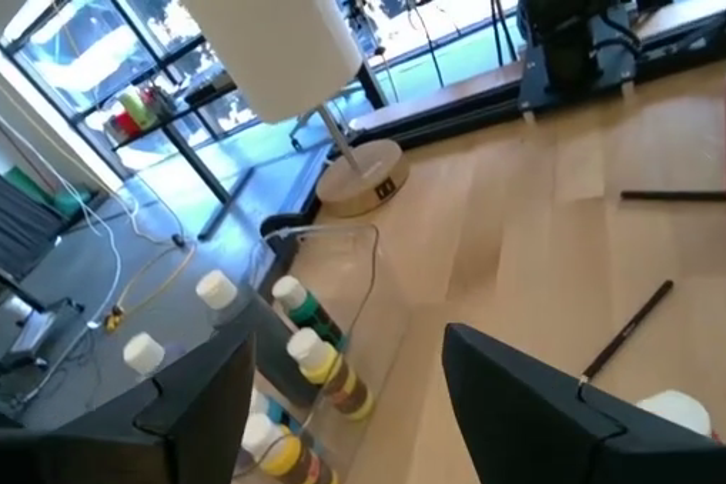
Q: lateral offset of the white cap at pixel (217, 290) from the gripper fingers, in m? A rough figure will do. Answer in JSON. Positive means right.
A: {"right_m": -0.08}
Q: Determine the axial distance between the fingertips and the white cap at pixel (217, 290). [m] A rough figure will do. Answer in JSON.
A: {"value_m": 0.25}
